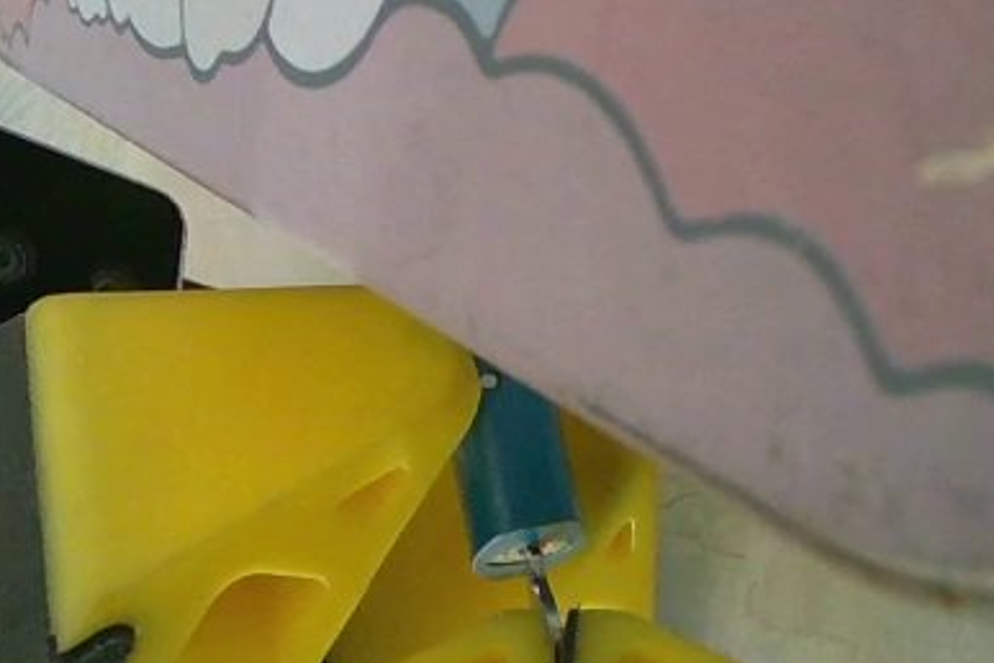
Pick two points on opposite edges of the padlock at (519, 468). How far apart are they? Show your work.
Real span ~ 1.0 cm
Edge pixels: (461, 477), (567, 461)
Apparent span = sqrt((567 - 461)**2 + (477 - 461)**2) = 107 px
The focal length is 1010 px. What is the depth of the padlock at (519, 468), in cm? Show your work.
Depth = focal length * real span / apparent span = 1010 * 1.0 / 107 = 9.4 cm
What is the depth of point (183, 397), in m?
0.086
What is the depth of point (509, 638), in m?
0.084
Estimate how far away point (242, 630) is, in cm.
8.6
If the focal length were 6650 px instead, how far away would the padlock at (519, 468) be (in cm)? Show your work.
Depth = focal length * real span / apparent span = 6650 * 1.0 / 107 = 62.1 cm
